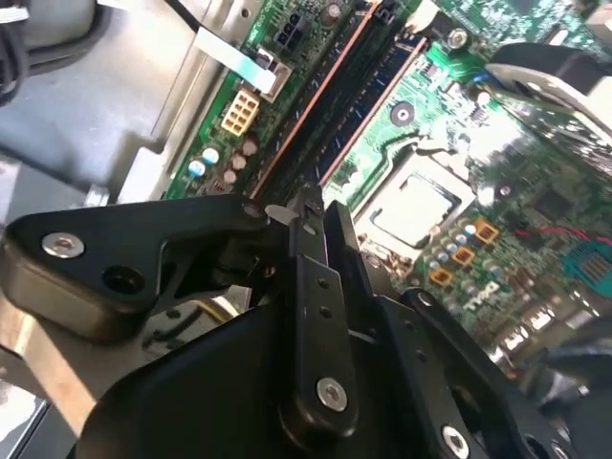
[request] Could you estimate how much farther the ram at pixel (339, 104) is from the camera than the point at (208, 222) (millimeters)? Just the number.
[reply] 81
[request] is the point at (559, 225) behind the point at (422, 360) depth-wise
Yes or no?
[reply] Yes
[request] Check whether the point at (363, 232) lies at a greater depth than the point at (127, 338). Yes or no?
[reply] Yes
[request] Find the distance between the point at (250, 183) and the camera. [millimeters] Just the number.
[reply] 187
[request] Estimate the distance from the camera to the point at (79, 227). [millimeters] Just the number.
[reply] 74
